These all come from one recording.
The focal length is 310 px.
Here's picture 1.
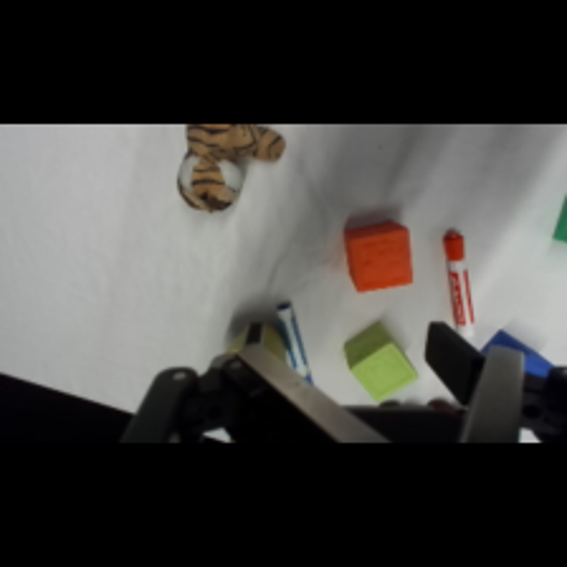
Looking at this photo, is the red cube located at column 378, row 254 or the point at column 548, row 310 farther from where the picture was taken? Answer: The point at column 548, row 310.
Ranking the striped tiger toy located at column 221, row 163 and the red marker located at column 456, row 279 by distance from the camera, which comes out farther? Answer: The red marker.
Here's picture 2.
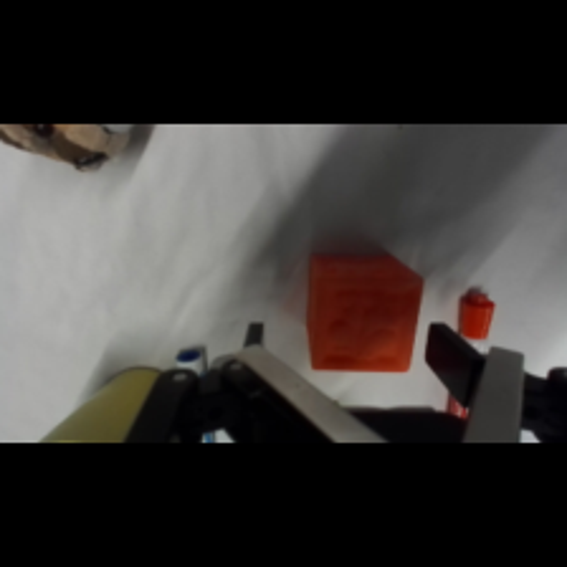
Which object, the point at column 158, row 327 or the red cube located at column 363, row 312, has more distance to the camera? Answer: The point at column 158, row 327.
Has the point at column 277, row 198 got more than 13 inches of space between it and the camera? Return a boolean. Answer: False
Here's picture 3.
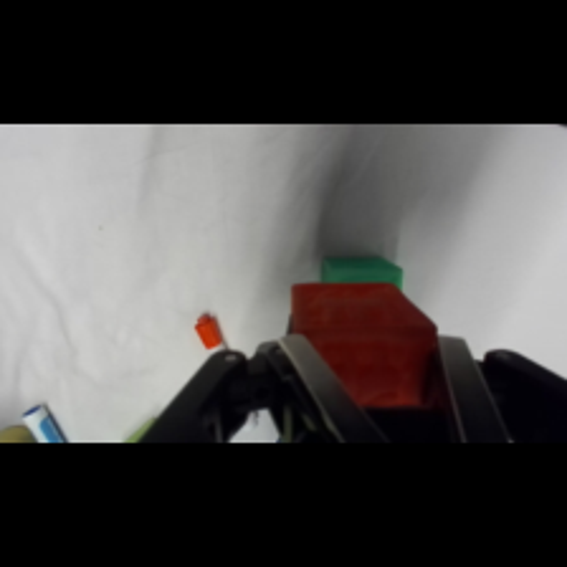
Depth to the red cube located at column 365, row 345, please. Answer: Around 4.6 inches.
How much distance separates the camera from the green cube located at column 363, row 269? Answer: Around 9.2 inches.
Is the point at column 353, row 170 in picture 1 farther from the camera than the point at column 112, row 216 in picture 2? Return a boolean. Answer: True
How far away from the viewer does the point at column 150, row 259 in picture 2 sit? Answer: Around 8.1 inches.
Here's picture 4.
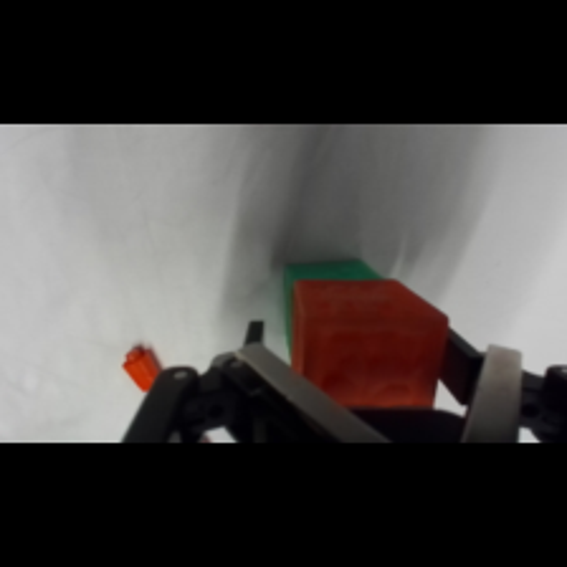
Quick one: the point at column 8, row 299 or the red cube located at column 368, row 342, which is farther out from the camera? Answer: The point at column 8, row 299.
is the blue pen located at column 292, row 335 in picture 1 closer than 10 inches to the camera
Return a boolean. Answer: False
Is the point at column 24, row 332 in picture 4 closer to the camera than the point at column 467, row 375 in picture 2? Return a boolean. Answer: False
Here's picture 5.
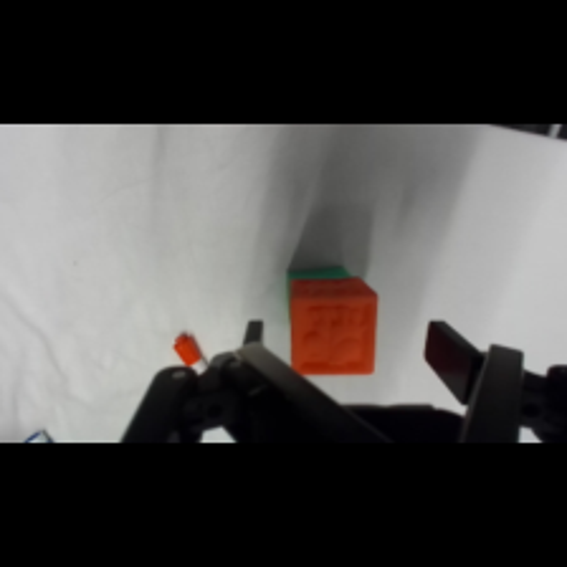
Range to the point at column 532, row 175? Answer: Around 10.6 inches.
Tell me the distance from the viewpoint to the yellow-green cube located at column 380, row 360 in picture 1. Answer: Around 13.1 inches.
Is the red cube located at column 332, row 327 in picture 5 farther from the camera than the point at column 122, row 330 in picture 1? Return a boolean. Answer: False
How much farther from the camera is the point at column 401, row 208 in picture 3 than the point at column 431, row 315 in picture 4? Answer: 5.8 inches.
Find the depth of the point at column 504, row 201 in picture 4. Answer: Around 8.0 inches.
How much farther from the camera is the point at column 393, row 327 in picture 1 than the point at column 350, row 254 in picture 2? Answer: 6.9 inches.
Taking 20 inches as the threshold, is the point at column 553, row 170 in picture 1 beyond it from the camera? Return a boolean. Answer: False
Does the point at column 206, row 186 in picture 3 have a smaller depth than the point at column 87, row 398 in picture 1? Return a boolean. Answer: True
